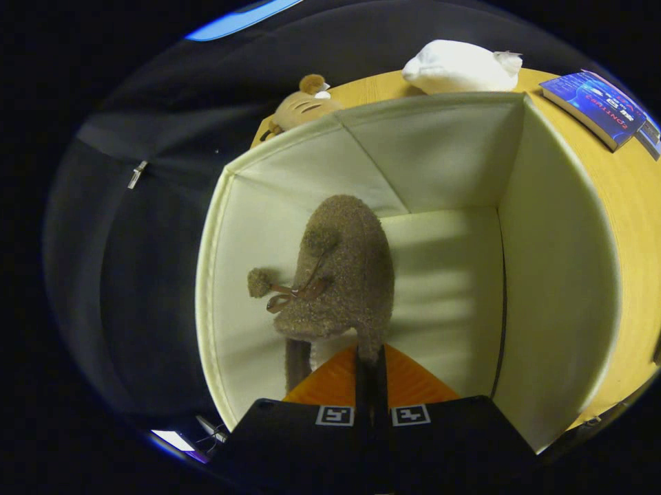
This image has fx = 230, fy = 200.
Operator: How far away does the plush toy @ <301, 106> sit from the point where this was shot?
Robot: 32.2 cm.
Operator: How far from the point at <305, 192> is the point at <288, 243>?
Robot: 4.9 cm.
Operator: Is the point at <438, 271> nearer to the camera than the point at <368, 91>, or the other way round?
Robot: The point at <438, 271>.
